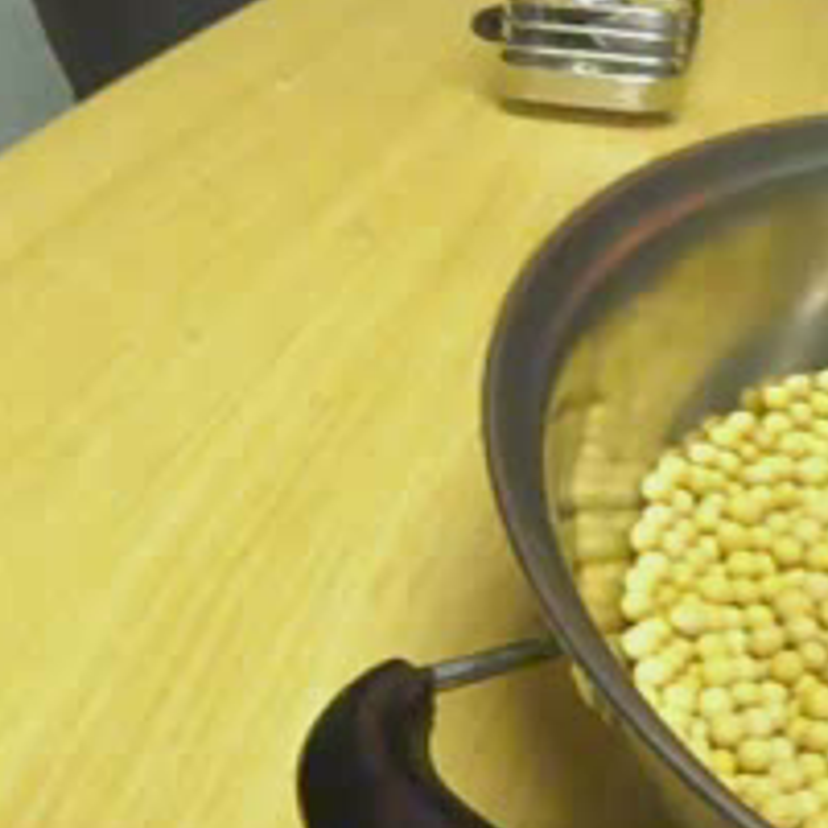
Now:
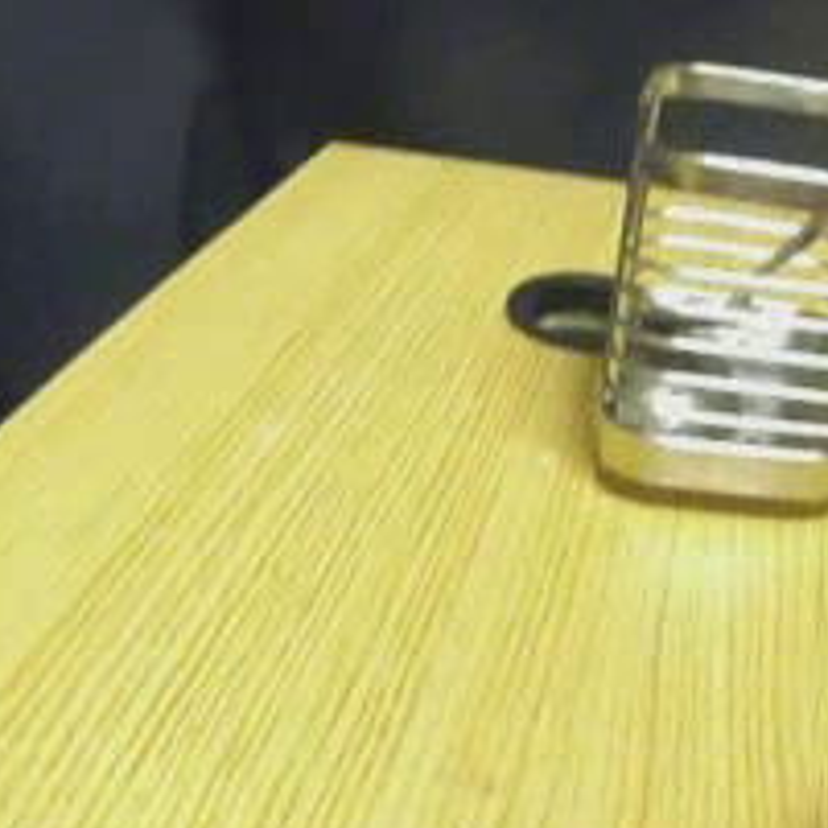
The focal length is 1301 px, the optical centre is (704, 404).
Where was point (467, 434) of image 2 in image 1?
[420, 91]
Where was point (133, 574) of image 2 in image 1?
[187, 153]
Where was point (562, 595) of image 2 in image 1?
[452, 163]
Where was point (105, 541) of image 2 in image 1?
[172, 139]
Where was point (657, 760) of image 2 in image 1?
[478, 231]
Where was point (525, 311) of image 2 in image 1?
[485, 31]
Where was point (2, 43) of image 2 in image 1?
out of view
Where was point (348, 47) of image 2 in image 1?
out of view
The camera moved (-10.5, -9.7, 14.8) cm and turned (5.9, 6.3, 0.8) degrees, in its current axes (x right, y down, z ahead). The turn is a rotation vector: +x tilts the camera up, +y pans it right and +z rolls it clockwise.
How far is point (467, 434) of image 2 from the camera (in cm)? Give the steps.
In image 1: (420, 91)
Lens distortion: too large to triangulate
Depth ≈ 34.0 cm
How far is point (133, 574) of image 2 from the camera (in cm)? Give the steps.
In image 1: (187, 153)
Lens distortion: too large to triangulate
Depth ≈ 26.4 cm
